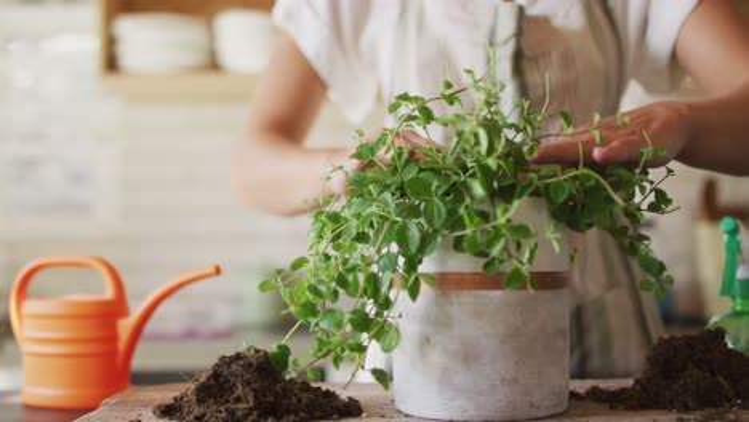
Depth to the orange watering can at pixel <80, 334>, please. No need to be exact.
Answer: Looks like 180 centimeters.
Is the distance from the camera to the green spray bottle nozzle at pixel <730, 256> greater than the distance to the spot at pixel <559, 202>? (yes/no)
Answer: yes
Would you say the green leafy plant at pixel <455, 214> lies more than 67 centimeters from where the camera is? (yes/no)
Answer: yes
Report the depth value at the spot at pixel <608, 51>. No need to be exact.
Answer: That's 206 centimeters.
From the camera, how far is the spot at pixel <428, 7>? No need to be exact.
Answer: I'd say 207 centimeters.
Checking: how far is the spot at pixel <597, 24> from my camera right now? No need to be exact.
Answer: Approximately 205 centimeters.
